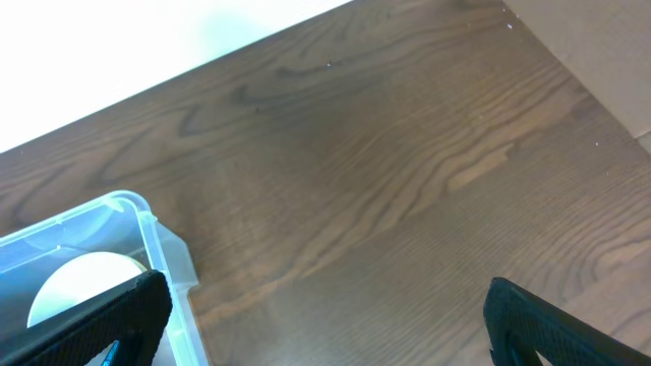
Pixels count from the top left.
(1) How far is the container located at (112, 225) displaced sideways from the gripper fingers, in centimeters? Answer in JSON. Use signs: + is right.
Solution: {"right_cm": -21}
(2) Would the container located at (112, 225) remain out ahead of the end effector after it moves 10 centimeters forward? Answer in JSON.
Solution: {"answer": true}
